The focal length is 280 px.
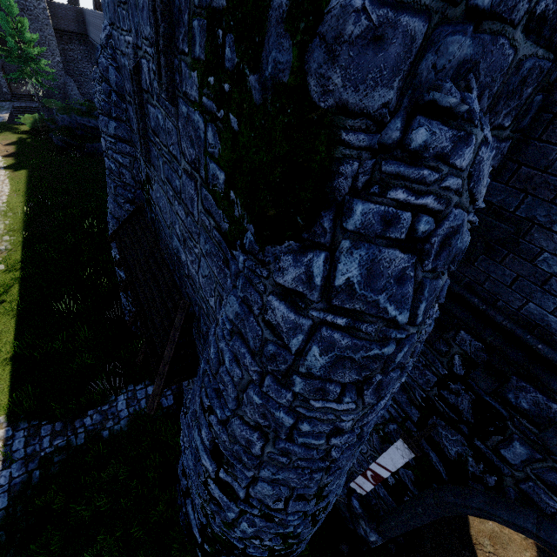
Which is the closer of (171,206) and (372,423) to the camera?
(372,423)

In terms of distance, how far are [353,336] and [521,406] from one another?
3.57 m

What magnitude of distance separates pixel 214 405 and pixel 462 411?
4207mm

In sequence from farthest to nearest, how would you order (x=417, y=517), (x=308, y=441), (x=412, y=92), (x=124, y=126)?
(x=124, y=126), (x=417, y=517), (x=308, y=441), (x=412, y=92)

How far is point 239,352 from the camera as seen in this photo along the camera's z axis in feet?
11.3

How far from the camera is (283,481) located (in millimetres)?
3982

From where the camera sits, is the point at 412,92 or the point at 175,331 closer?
the point at 412,92

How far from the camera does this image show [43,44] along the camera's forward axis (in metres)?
33.9

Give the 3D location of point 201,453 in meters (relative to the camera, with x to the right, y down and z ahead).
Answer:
(-1.32, 3.00, 4.76)

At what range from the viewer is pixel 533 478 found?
4.10 m

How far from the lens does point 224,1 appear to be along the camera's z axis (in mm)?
2285

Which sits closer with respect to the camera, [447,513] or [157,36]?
[157,36]

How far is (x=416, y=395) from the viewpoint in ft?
18.2

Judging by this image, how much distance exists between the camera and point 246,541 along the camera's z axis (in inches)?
204

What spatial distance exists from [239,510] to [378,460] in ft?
9.13

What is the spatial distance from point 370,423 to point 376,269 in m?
2.59

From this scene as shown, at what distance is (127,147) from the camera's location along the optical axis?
8.03m

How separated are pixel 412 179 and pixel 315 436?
9.76 feet

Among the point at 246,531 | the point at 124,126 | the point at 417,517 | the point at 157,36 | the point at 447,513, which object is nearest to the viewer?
the point at 157,36

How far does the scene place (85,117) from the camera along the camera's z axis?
25703 millimetres

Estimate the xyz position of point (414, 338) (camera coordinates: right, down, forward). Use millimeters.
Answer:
(1231, 539, 2518)

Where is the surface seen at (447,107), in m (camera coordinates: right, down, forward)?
(1.14, -1.16, 1.88)

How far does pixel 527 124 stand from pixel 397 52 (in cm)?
238
